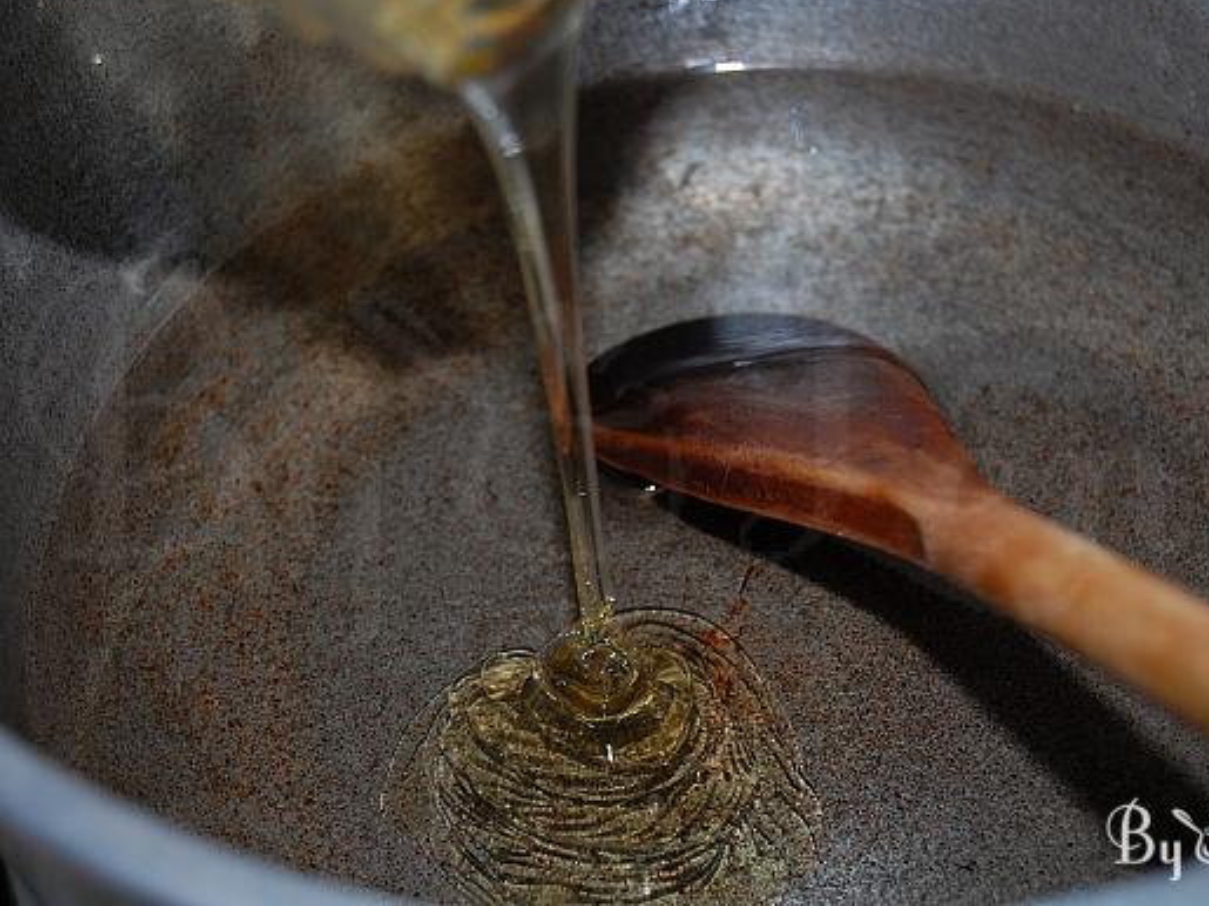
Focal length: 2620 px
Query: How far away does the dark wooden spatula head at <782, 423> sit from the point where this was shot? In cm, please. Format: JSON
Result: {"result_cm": 53.1}
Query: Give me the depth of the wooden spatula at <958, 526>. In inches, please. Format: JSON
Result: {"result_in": 18.6}
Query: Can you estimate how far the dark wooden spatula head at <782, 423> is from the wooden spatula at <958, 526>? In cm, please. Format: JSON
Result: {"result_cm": 6.9}
